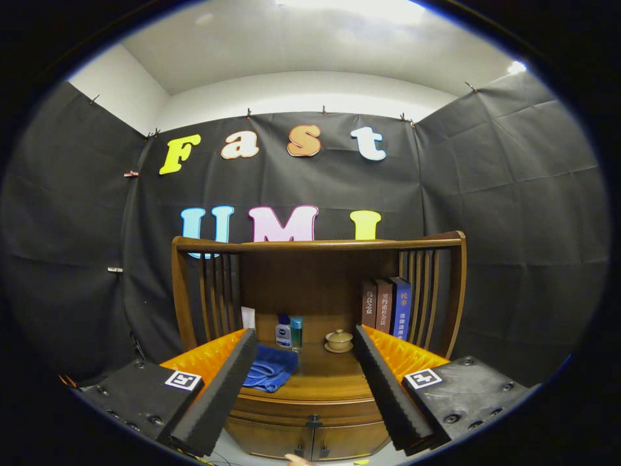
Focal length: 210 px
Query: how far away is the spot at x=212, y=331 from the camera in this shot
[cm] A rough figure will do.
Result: About 44cm from the camera.
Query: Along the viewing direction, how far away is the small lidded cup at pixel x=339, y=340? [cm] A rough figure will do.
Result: Depth: 55cm.
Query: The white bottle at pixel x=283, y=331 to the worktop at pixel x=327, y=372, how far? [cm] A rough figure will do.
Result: approx 22cm
